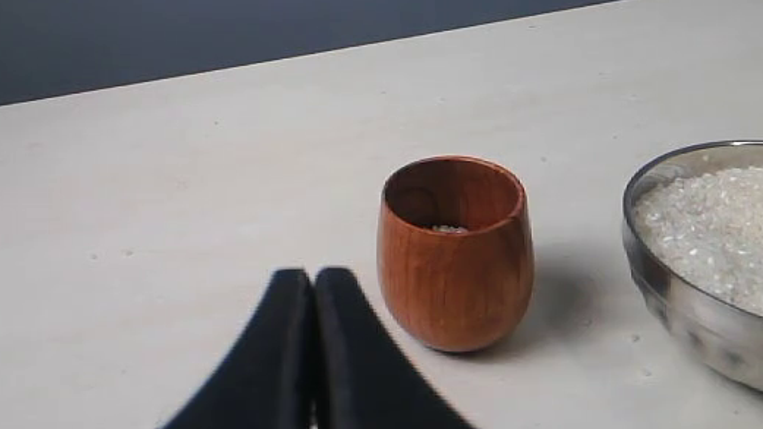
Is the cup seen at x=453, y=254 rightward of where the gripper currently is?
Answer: Yes.
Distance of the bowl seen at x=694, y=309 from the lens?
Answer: 293 mm.
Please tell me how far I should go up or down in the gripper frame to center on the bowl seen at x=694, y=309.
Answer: Down: 98 mm.
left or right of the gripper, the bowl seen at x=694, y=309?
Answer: Right.
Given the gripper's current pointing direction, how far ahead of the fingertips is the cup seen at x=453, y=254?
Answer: 177 mm.
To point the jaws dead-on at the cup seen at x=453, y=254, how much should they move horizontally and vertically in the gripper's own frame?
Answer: Right: 64 mm and down: 90 mm.
